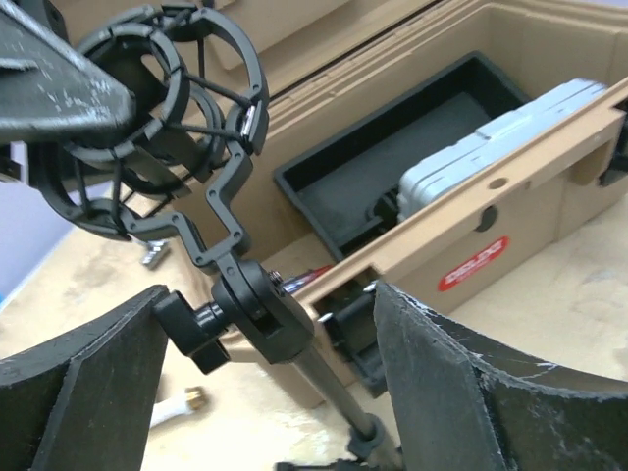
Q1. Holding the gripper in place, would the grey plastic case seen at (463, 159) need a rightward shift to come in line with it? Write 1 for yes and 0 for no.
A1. 0

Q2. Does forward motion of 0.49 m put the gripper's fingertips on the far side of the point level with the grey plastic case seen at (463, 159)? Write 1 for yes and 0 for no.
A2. 1

